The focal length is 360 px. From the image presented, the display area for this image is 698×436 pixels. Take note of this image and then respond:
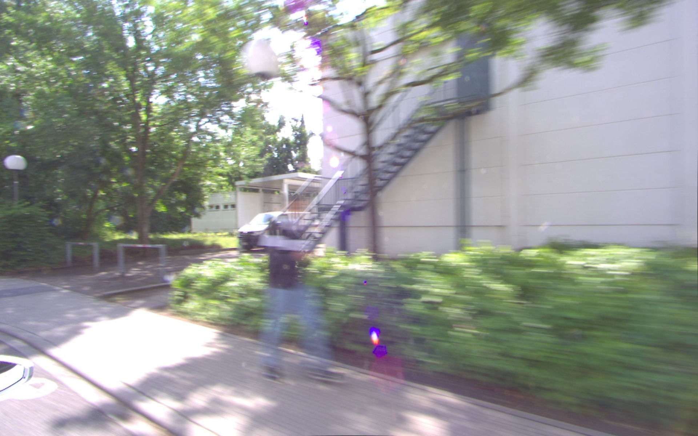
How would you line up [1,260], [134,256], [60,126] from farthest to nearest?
[134,256] > [1,260] > [60,126]

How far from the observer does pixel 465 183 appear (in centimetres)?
923

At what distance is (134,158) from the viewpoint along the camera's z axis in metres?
16.5

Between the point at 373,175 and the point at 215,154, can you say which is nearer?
the point at 373,175

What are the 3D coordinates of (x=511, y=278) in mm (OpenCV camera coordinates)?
(1925, 608, 4233)

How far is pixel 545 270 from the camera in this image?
427 cm

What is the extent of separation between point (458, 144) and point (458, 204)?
1.50 meters

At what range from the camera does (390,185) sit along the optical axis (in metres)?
11.4

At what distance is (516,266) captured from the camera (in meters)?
4.74

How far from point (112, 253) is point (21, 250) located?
2.72 m

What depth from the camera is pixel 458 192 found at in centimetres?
926

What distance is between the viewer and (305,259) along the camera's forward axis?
3117mm

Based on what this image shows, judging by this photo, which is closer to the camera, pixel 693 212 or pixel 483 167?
pixel 693 212

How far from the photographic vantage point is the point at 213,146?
1663 cm

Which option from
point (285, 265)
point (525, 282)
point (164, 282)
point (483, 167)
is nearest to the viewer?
point (285, 265)

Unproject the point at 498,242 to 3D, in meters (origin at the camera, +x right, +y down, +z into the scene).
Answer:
(3.98, 0.46, 9.53)

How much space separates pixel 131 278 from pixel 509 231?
10211mm

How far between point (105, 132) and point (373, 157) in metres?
10.5

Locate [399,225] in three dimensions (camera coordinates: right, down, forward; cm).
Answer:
(157, 4, 1123)

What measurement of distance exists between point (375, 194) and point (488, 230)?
14.4 ft

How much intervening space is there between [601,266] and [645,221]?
153 inches

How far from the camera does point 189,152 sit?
15720mm

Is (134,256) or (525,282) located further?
(134,256)
